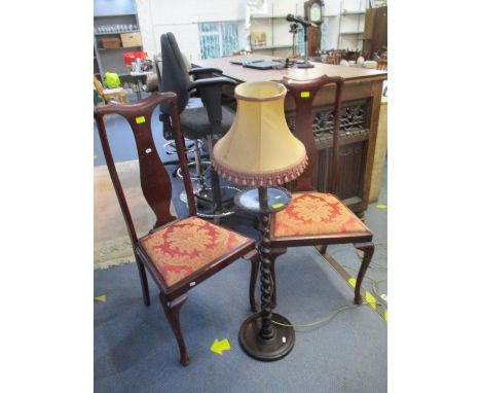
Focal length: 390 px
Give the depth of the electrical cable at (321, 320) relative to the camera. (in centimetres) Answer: about 171.8 cm
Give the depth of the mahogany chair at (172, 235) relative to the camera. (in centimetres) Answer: about 162.6 cm
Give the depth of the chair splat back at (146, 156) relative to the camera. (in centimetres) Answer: about 159.8 cm
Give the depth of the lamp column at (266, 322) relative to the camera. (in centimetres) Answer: about 157.4 cm
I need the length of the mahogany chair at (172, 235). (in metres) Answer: about 1.063 m
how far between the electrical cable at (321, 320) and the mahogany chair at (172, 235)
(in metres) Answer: about 0.761 m
